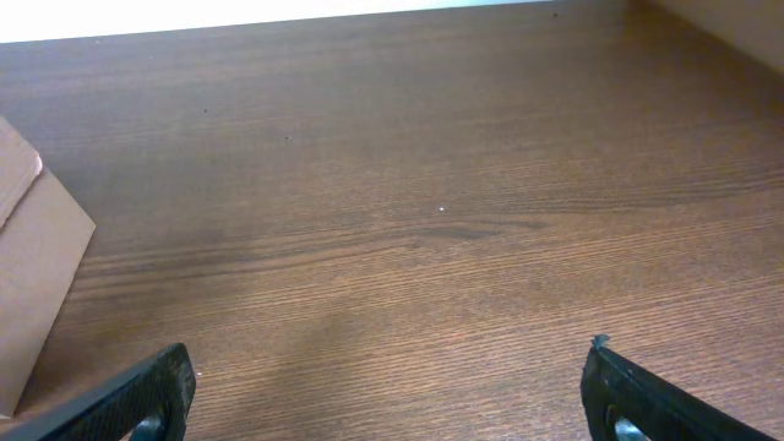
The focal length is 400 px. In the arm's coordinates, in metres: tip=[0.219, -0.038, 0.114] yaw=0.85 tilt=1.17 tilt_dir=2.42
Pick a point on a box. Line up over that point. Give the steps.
Box: at (30, 270)
Spot straight below the gripper: below the picture
Offset right in the picture ≈ -0.207 m
Offset up in the picture ≈ 0.093 m
Picture right, in the arm's axes = (cos(yaw), sin(yaw)) = (cos(0.85), sin(0.85)) = (0.660, 0.751)
Picture up, in the arm's axes = (-sin(yaw), cos(yaw)) = (-0.751, 0.660)
Move = offset right · picture right + offset up · picture up = -0.207 · (0.660, 0.751) + 0.093 · (-0.751, 0.660) = (-0.206, -0.094) m
Goal = tip + move = (0.219, -0.038) + (-0.206, -0.094) = (0.013, -0.132) m
Distance to move = √((-0.206)² + (-0.094)²) = 0.226 m
Lined up before moving (within 0.02 m)? 0.226 ≥ 0.02, so no
